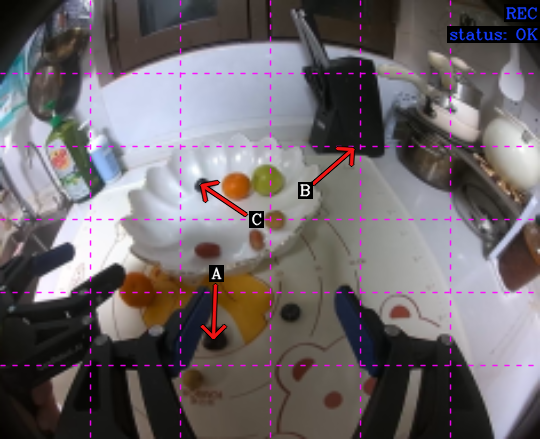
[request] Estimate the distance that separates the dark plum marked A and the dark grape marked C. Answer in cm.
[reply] 24.4 centimetres.
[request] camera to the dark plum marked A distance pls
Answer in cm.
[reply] 18.3 centimetres.
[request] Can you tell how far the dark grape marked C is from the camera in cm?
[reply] 33.1 centimetres.
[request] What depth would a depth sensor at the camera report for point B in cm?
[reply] 40.7 centimetres.
